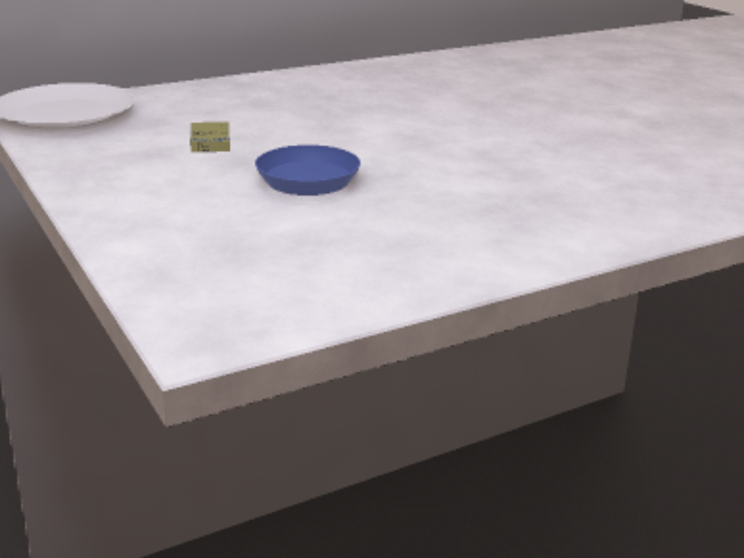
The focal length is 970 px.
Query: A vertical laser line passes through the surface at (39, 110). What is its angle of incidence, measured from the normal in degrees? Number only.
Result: 2
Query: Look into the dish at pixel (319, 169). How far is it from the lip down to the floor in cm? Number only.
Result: 1.4
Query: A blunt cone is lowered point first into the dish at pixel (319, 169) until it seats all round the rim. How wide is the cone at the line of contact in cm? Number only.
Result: 9.4
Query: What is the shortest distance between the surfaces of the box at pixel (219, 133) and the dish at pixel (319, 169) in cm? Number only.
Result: 6.4
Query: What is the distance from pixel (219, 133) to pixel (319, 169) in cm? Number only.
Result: 13.2
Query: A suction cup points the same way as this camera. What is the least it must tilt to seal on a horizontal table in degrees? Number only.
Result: 63
